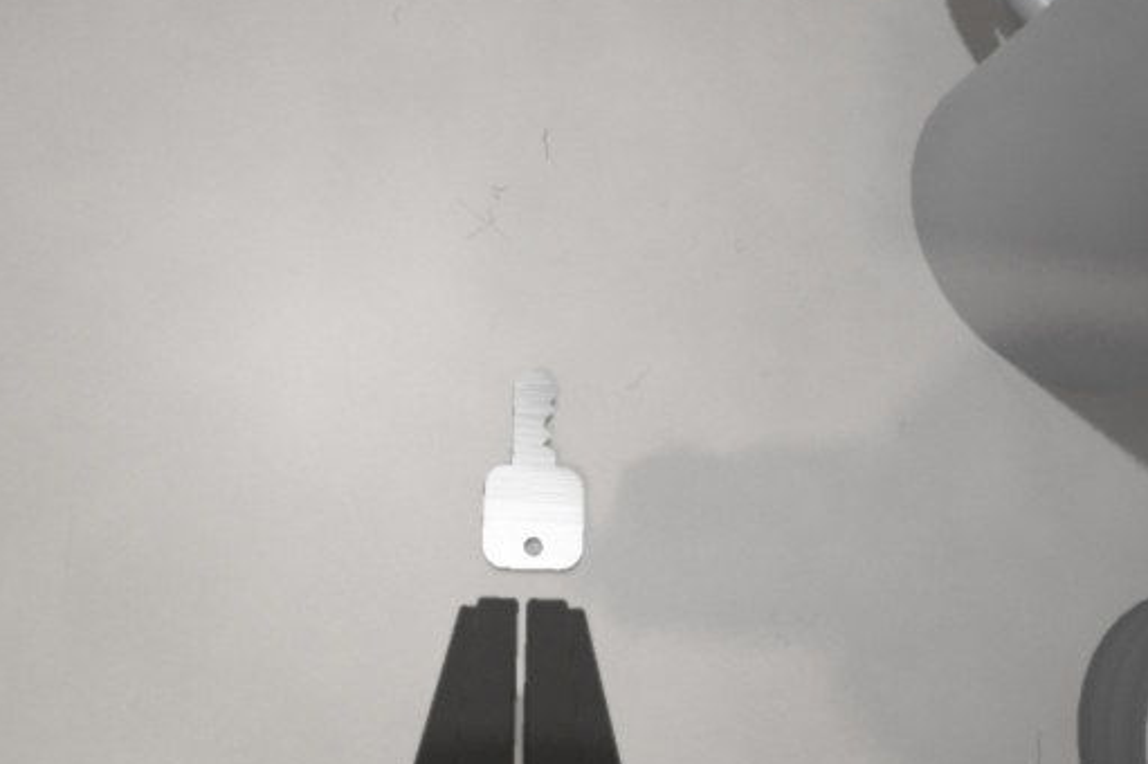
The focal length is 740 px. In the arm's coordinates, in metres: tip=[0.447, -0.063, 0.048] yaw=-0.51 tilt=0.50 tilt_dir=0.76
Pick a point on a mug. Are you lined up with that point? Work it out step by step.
Mug: pixel (1097, 153)
Where the gripper would land: (483, 640)
Offset right in the picture ≈ 0.101 m
Offset up in the picture ≈ 0.088 m
Picture right, in the arm's axes = (cos(yaw), sin(yaw)) = (cos(-0.51), sin(-0.51)) = (0.873, -0.488)
Picture up, in the arm's axes = (-sin(yaw), cos(yaw)) = (0.488, 0.873)
Move = offset right × picture right + offset up × picture up = 0.101 × (0.873, -0.488) + 0.088 × (0.488, 0.873) = (0.131, 0.028) m
New position = tip + move = (0.447, -0.063) + (0.131, 0.028) = (0.578, -0.035) m
Distance to move = √(0.131² + 0.028²) = 0.134 m
Lined up (within 0.02 m)? 0.134 ≥ 0.02, so no
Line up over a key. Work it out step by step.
Key: pixel (531, 490)
Where the gripper would land: (483, 640)
Offset right in the picture ≈ 0.008 m
Offset up in the picture ≈ 0.029 m
Picture right, in the arm's axes = (cos(yaw), sin(yaw)) = (cos(-0.51), sin(-0.51)) = (0.873, -0.488)
Picture up, in the arm's axes = (-sin(yaw), cos(yaw)) = (0.488, 0.873)
Move = offset right × picture right + offset up × picture up = 0.008 × (0.873, -0.488) + 0.029 × (0.488, 0.873) = (0.021, 0.021) m
New position = tip + move = (0.447, -0.063) + (0.021, 0.021) = (0.468, -0.042) m
Distance to move = √(0.021² + 0.021²) = 0.030 m
Lined up before the move (within 0.02 m)? 0.030 ≥ 0.02, so no
